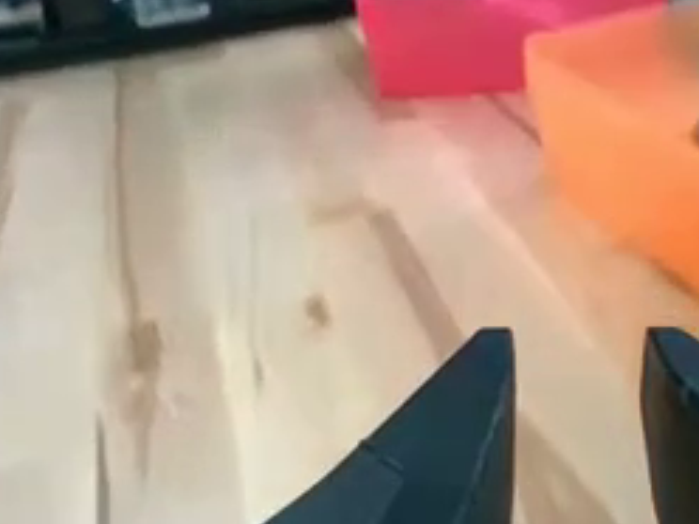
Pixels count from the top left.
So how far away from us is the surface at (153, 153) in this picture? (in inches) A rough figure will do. Around 21 in
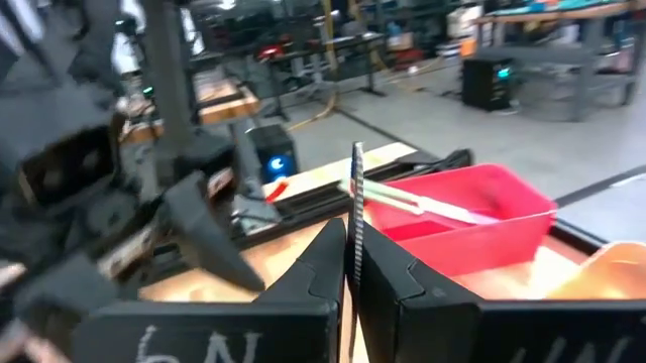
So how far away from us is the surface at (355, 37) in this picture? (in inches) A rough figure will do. Around 160 in
